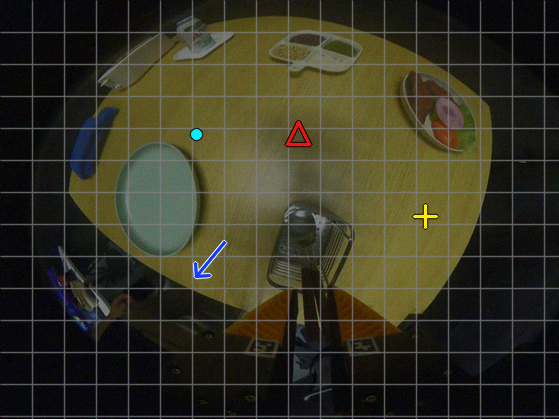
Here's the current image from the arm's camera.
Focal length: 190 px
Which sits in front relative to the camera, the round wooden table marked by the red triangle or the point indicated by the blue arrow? the round wooden table marked by the red triangle
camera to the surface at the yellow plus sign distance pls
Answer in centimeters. 26.7 cm
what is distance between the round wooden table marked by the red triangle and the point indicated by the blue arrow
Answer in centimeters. 33.4 cm
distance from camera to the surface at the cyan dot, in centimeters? 28.2 cm
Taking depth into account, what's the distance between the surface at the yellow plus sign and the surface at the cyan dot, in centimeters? 43.5 cm
